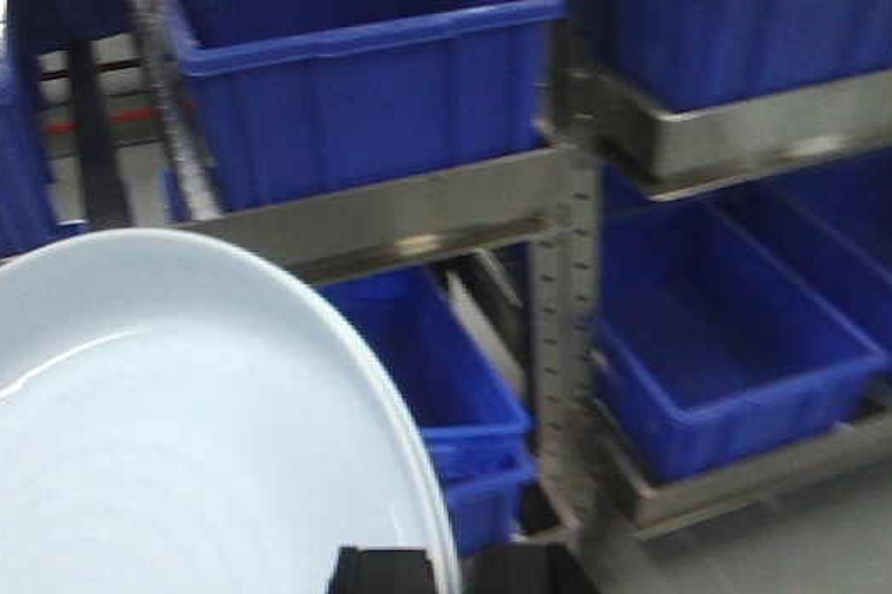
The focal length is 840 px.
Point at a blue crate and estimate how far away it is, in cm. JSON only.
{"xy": [319, 97], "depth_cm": 76.1}
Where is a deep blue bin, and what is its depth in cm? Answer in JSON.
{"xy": [694, 51], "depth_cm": 92.2}
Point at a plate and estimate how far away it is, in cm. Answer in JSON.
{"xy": [153, 440], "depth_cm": 19.2}
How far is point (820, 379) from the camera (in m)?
1.244
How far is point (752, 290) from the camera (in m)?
1.543
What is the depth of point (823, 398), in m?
1.281
